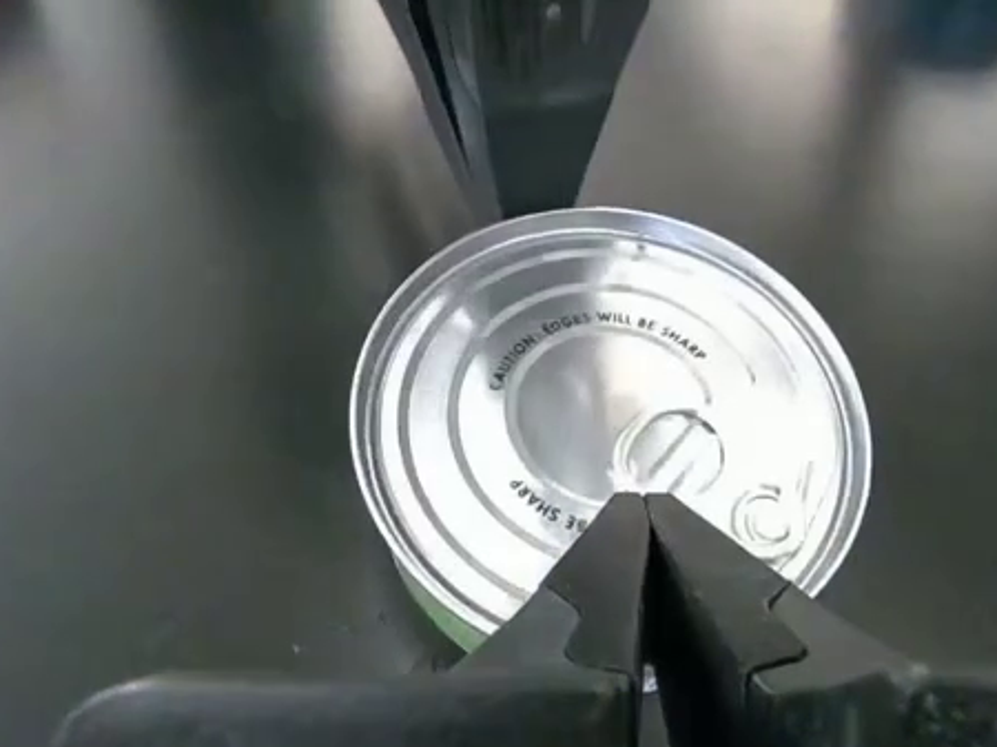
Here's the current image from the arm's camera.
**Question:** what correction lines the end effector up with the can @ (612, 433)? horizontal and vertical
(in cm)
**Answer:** 0.6 cm left, then 1.3 cm up

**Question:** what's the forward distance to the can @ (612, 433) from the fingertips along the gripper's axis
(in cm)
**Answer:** 0.7 cm

